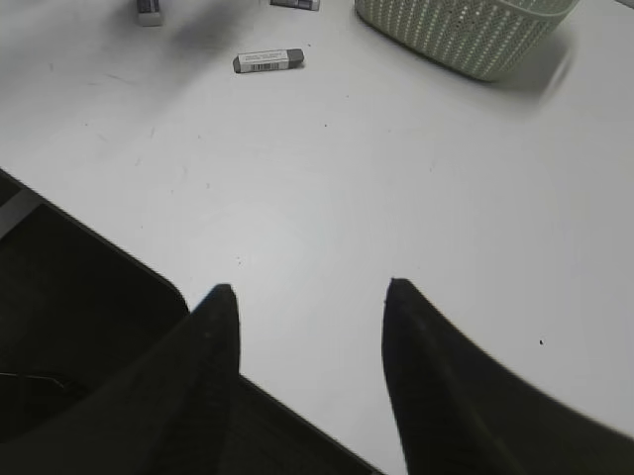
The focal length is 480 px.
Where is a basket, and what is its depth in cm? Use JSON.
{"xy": [466, 30], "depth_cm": 42.3}
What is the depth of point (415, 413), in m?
0.096
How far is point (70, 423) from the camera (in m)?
0.065
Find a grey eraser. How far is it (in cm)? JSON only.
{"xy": [268, 61], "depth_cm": 43.9}
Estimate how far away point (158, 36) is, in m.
0.451
